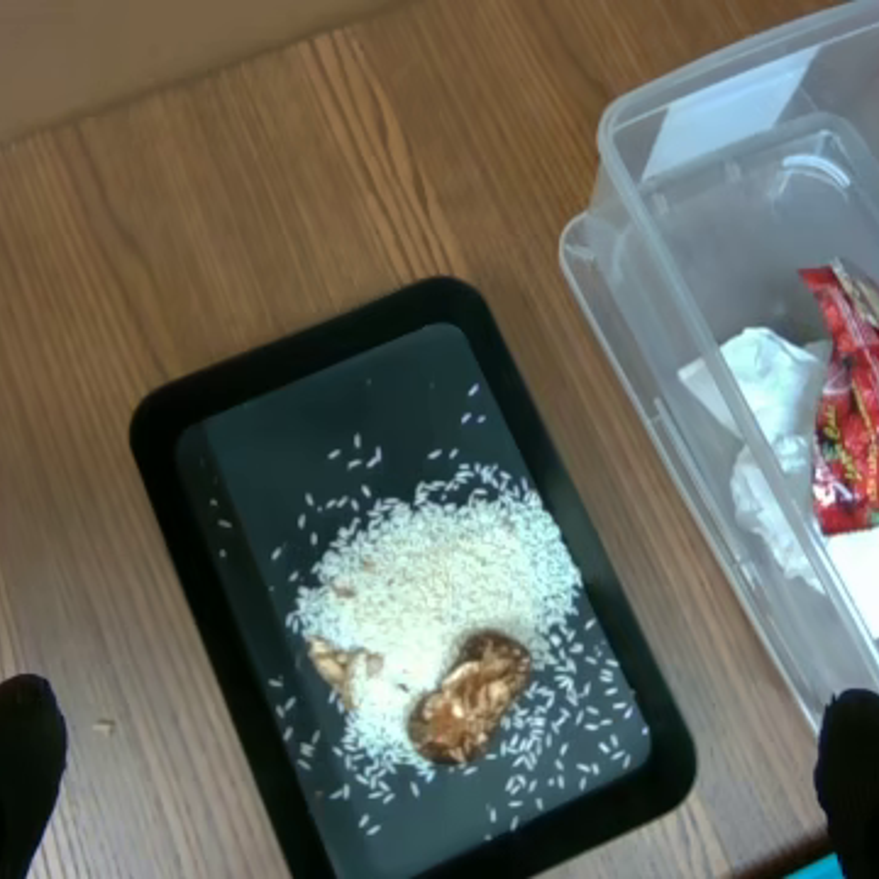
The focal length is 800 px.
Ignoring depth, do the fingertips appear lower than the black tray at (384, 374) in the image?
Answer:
yes
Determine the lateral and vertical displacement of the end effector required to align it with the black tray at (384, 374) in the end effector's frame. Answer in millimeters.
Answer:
left: 32 mm / down: 81 mm
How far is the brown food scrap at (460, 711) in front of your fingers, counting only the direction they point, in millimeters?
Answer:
214 mm
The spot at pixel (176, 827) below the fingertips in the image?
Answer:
yes
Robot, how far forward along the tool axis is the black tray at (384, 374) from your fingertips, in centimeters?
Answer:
32.5 cm
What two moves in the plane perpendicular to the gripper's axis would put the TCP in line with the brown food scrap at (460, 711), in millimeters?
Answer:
right: 7 mm / down: 211 mm
